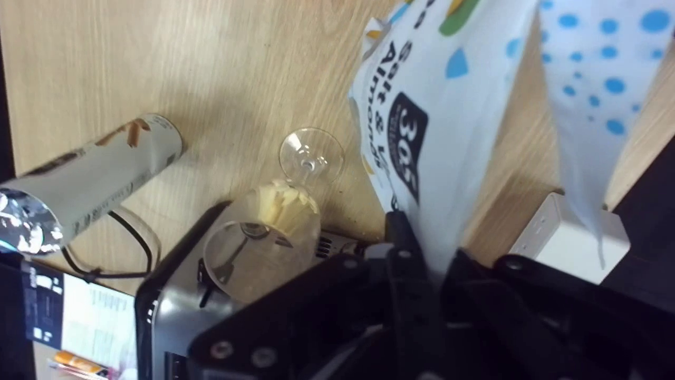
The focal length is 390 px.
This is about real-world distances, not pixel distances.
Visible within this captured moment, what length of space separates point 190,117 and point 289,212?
0.228m

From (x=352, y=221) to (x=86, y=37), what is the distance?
1.221ft

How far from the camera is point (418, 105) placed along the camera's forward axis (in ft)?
0.436

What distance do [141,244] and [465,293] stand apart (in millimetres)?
551

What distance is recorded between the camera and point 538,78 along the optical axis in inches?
15.17

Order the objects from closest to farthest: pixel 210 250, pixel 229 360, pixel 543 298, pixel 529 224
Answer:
1. pixel 229 360
2. pixel 543 298
3. pixel 210 250
4. pixel 529 224

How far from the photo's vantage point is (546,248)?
408 millimetres

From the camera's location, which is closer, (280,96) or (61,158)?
(61,158)

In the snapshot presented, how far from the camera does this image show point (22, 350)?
731mm

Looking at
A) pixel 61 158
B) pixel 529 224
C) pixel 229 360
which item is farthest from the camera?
pixel 529 224

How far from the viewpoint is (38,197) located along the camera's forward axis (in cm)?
30.8

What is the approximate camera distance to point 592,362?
3.95 inches

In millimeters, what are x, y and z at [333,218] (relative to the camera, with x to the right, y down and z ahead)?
(-5, 33, 497)

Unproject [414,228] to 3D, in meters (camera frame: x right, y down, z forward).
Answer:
(0.029, 0.014, 0.148)

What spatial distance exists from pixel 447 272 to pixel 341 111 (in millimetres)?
333

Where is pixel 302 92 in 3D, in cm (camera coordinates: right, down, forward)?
(-3.9, -11.0, 42.6)

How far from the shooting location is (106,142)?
0.395 meters

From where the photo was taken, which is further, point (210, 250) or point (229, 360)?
point (210, 250)

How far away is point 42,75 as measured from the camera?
463 millimetres

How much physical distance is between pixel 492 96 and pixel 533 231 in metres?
0.387

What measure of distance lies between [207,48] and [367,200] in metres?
0.251

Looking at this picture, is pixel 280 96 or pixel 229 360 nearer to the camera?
pixel 229 360

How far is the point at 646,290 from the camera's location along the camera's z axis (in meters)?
1.368
